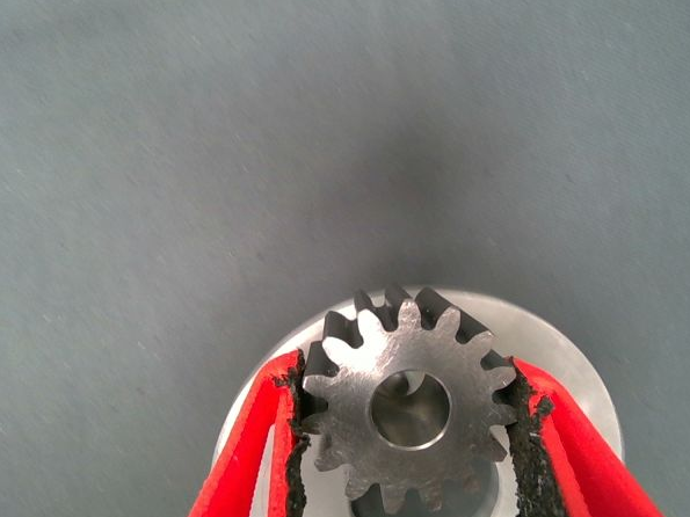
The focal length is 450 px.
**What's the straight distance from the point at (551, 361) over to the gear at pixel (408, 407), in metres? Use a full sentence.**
The point at (551, 361) and the gear at pixel (408, 407) are 0.066 metres apart.

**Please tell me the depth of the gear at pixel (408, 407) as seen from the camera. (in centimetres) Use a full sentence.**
In camera coordinates, the gear at pixel (408, 407) has a depth of 9.0 centimetres.

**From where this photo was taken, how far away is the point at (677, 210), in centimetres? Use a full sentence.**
Looking through the camera, the point at (677, 210) is about 13.7 centimetres away.

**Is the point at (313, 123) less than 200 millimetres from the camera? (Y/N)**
Y.

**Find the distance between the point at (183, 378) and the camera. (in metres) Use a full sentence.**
From the lens, the point at (183, 378) is about 0.138 metres away.

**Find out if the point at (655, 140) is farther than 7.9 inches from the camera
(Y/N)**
N.

